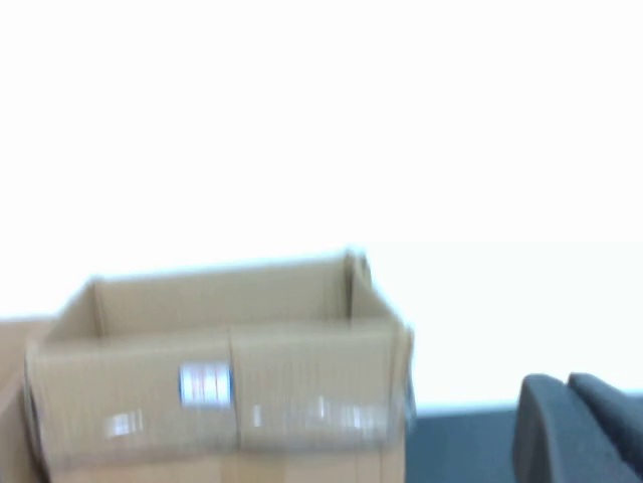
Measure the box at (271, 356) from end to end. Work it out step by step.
Physical size: about 28.0 cm
Endpoints: (27, 374), (411, 346)
Apparent size = sqrt((411 - 27)^2 + (374 - 346)^2) = 385 px
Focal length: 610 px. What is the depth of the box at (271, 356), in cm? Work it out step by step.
Distance from the camera = focal length * physical size / apparent size = 610 * 28.0 / 385 = 44.4 cm
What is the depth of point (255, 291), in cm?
62.6
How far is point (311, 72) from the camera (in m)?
0.587
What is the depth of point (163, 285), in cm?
61.4
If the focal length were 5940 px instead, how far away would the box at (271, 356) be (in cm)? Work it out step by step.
Distance from the camera = focal length * physical size / apparent size = 5940 * 28.0 / 385 = 432.0 cm
